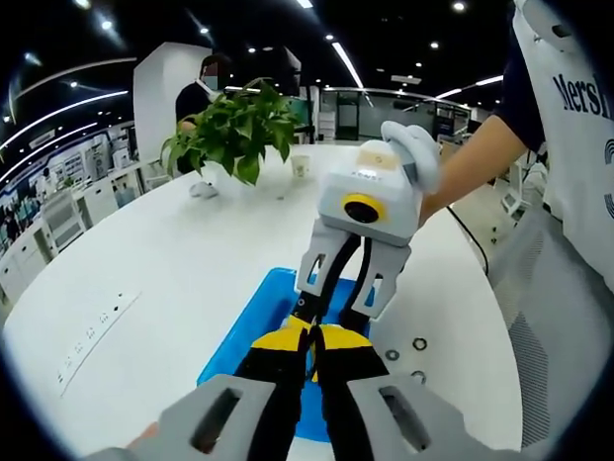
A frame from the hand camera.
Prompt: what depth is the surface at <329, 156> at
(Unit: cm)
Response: 111.3 centimeters

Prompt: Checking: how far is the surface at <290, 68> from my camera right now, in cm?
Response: 137.1 centimeters

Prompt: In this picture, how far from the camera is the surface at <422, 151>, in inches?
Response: 4.4 inches

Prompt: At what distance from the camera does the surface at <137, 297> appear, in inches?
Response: 9.9 inches

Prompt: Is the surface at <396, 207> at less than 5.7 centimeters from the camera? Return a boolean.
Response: False

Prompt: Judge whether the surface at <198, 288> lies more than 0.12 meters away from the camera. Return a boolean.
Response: True

